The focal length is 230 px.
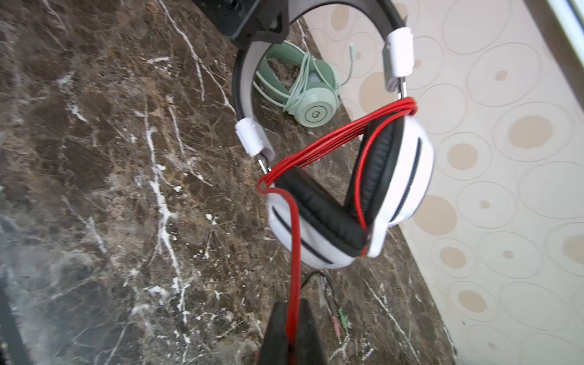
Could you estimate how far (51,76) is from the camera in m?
0.30

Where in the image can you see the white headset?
(412, 179)

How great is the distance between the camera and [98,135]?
0.32m

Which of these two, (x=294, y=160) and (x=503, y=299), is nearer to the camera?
(x=294, y=160)

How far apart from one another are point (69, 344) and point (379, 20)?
1.428 feet

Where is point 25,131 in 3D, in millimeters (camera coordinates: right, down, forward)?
(-326, -59, 276)

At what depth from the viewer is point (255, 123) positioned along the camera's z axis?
0.21 meters

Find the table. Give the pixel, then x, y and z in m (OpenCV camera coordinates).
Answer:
(74, 159), at (-0.283, -0.028, 0.293)

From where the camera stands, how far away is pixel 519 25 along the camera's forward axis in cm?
39.5

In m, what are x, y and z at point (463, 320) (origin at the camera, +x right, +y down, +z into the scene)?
(0.461, 0.348, 0.606)

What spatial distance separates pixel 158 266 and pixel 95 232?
85 millimetres

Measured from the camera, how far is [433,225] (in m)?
0.60

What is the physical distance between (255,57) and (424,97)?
47.6 cm

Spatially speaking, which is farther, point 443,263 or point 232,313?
point 443,263

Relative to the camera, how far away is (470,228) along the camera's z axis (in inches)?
21.19

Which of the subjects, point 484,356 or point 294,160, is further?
point 484,356

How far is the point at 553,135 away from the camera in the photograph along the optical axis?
403 mm

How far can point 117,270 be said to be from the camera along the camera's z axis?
285 mm

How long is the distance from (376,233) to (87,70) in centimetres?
44.1
